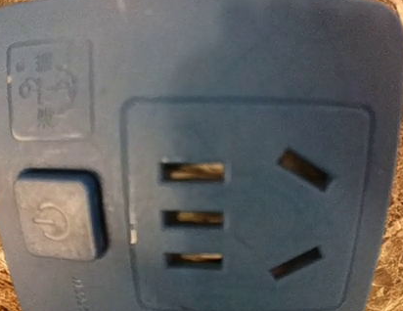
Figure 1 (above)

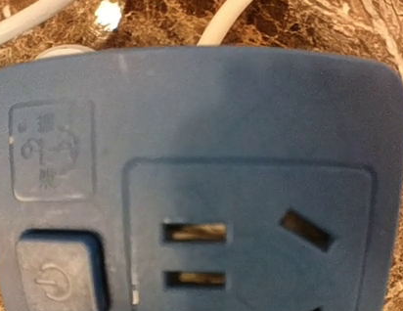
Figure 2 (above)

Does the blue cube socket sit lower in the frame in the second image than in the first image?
Yes.

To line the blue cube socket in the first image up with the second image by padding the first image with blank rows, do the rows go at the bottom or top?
Top.

